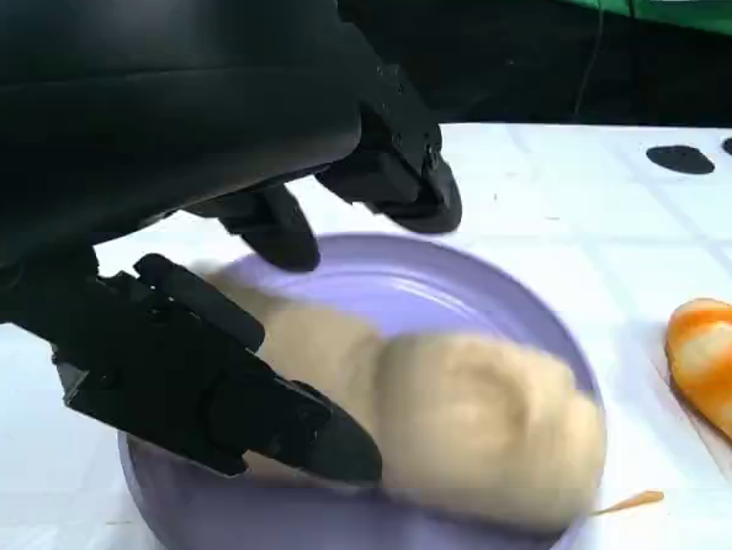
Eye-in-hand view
From the lens, the plate at (461, 271) is about 27 centimeters away.
From the lens, the towel at (487, 433) is about 15 centimeters away.
From the lens, pixel (715, 186) is about 40 centimeters away.
From the lens, pixel (712, 83) is about 70 centimeters away.
From the lens, pixel (600, 14) is about 66 centimeters away.
